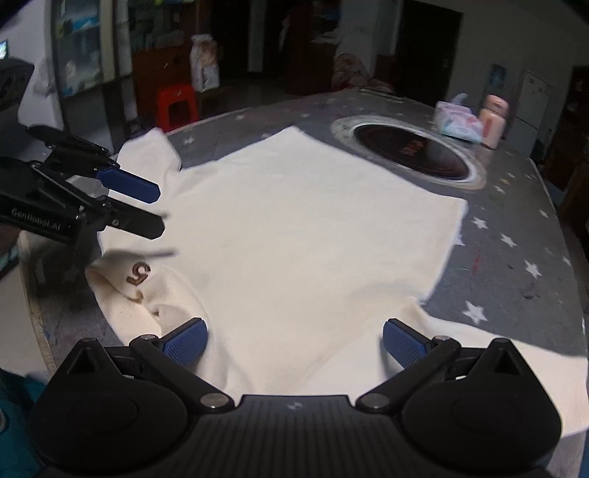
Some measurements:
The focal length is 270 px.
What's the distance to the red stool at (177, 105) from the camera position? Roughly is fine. 166 centimetres
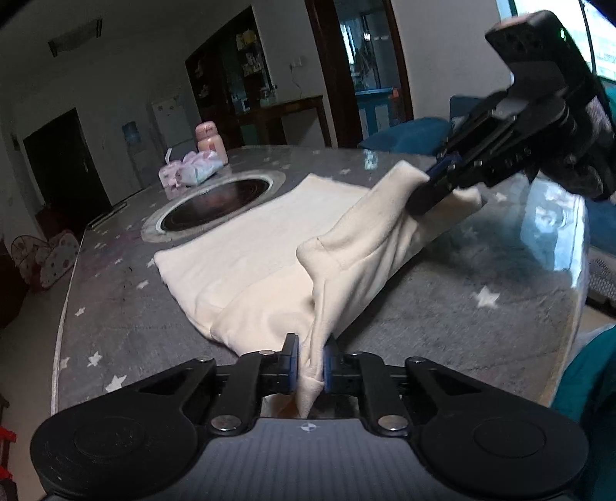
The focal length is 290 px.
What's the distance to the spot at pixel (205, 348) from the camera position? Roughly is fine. 22 centimetres
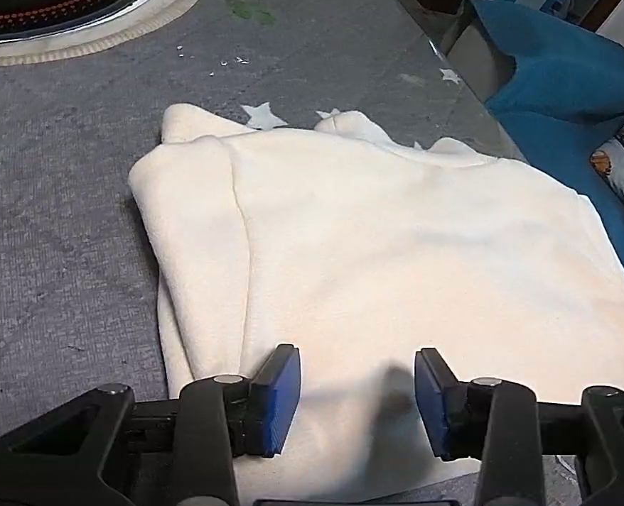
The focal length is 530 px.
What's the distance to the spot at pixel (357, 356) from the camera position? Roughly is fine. 17 centimetres
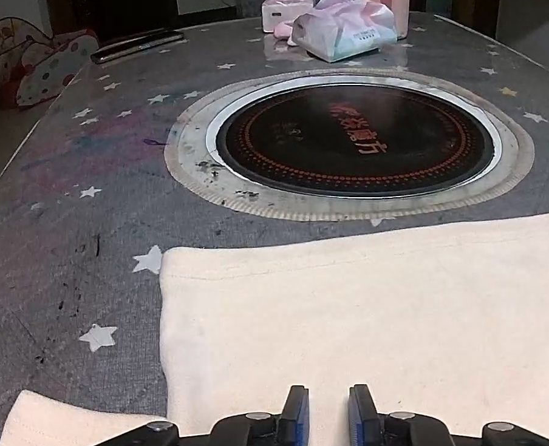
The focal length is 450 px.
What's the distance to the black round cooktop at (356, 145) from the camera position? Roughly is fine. 36 centimetres
